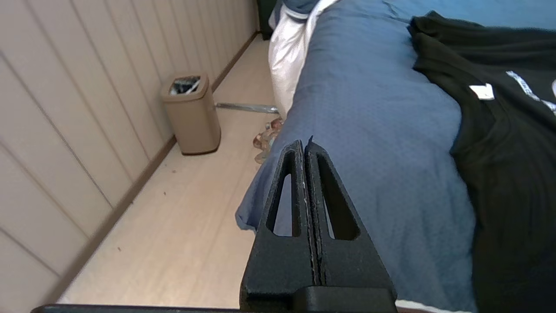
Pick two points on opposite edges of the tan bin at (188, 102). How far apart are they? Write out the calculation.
Real size ≈ 39.2 cm
Opposite edges: (181, 74), (201, 153)
Size in pixels = √((201 - 181)² + (153 - 74)²) = 81 px
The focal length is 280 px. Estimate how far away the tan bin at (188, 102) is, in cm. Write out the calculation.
Depth = focal length · real size / size in pixels = 280 · 39.2 / 81 = 135.5 cm
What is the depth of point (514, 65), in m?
0.417
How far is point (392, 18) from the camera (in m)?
0.586
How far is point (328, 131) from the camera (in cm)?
34.3
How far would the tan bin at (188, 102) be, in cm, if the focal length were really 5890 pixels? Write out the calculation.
Depth = focal length · real size / size in pixels = 5890 · 39.2 / 81 = 2850.5 cm
